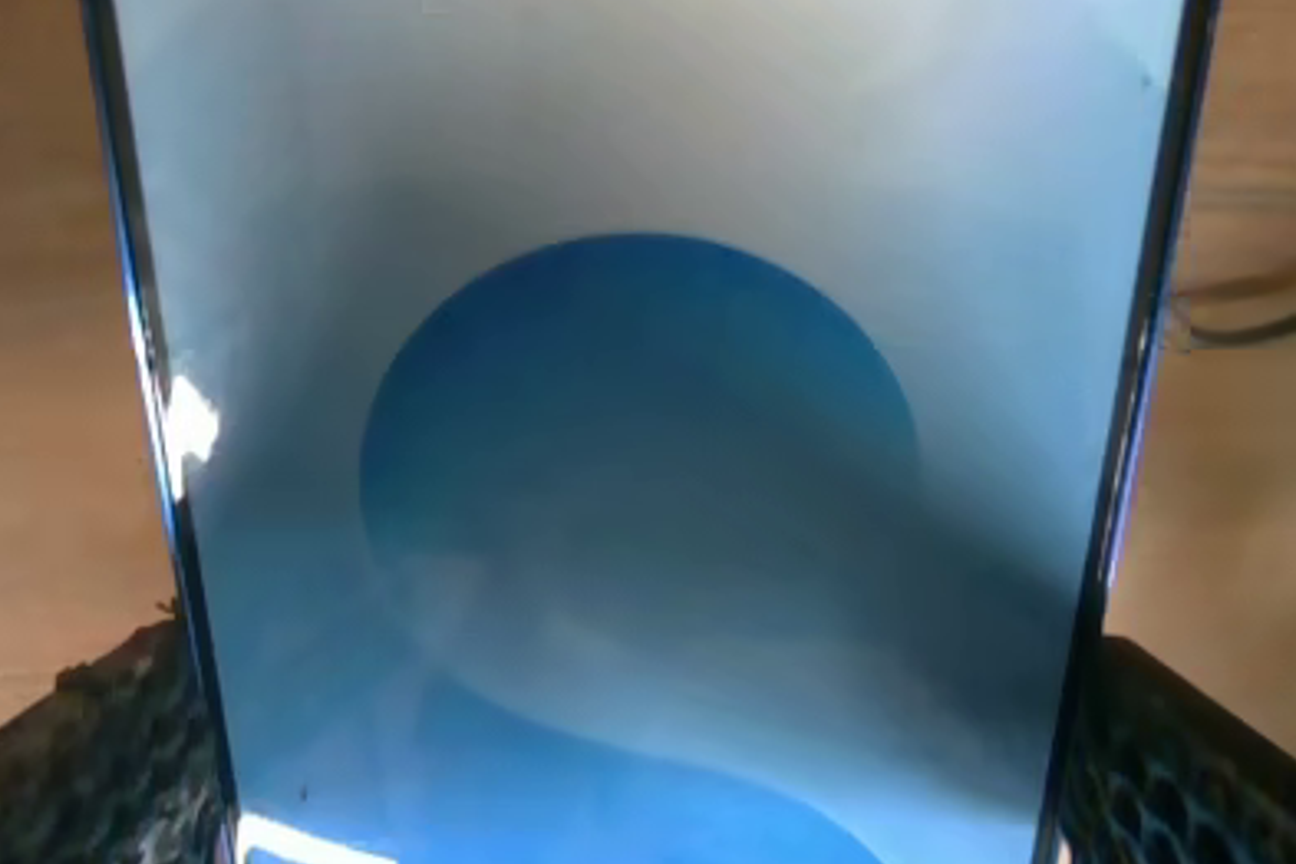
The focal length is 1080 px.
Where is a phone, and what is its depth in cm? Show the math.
Position in the image: (651, 113)
Opposite edges: (140, 354), (1155, 354)
Apparent size = 1155 - 140 = 1015 px
Real size ≈ 7.7 cm
Distance = focal length * real size / apparent size = 1080 * 7.7 / 1015 = 8.2 cm
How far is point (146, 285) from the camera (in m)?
0.080
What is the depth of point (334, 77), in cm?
7.5
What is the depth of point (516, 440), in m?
0.083
